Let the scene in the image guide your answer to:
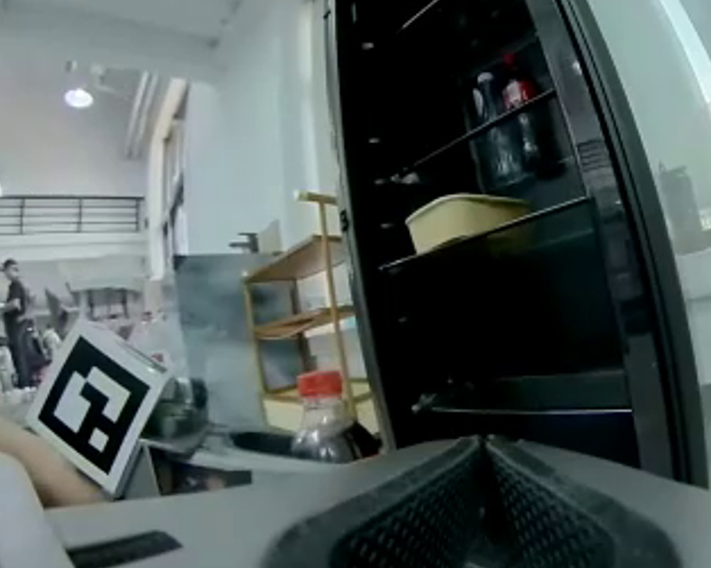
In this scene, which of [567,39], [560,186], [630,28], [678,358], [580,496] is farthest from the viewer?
[560,186]

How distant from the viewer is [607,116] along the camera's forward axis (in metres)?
0.152

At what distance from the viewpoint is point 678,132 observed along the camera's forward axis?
277mm

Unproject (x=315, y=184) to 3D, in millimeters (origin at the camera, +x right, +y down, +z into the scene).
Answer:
(-228, -529, 1873)

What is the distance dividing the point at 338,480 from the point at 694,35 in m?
0.584

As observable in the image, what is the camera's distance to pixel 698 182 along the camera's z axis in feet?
0.885

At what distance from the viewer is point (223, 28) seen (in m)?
2.606

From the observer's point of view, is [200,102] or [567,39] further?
[200,102]

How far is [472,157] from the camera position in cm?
61.1

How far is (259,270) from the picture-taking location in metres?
1.410

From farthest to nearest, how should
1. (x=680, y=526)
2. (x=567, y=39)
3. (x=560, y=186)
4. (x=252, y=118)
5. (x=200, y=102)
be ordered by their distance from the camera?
(x=200, y=102) → (x=252, y=118) → (x=560, y=186) → (x=567, y=39) → (x=680, y=526)

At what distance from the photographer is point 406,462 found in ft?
0.309

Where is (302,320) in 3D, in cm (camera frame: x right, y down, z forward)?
(-18.4, 12.4, 123.1)

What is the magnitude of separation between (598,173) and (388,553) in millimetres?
214

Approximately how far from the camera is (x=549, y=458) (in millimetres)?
84

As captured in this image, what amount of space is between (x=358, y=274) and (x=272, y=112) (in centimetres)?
180.3

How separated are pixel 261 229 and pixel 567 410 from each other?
1.959 metres

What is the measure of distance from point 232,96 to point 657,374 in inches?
117.94

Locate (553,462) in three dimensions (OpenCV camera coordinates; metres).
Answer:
(0.053, 0.054, 0.082)

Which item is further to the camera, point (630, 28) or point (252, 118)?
point (252, 118)

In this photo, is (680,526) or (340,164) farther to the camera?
(340,164)

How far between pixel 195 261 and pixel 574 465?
62.55 inches

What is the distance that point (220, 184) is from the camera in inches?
103.53
